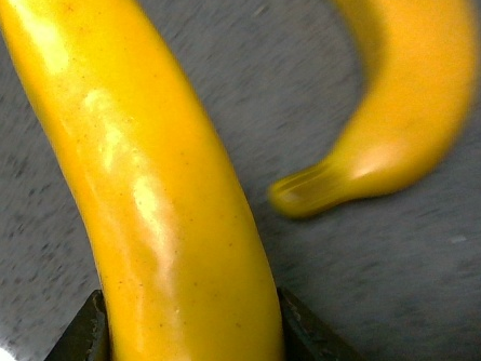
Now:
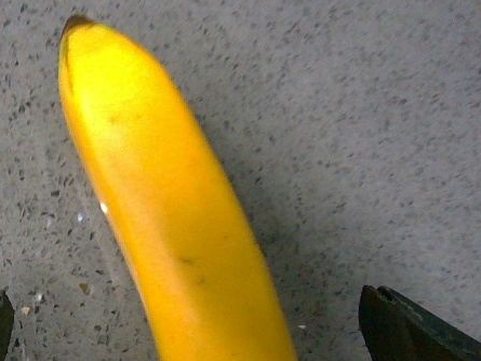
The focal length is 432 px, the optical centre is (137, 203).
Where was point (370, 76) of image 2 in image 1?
out of view
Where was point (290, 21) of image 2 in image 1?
out of view
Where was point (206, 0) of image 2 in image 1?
out of view
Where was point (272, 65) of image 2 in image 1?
out of view
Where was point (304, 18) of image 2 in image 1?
out of view
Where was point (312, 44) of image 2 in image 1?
out of view
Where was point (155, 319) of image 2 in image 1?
out of view
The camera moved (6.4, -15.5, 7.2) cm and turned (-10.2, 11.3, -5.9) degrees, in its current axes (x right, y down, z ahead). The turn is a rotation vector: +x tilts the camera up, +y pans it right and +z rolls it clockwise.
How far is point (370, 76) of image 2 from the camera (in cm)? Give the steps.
Match in image 1: out of view, so can't triangulate
Depth ≈ 16.1 cm
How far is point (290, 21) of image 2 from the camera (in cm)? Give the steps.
Match in image 1: out of view, so can't triangulate
Depth ≈ 15.9 cm
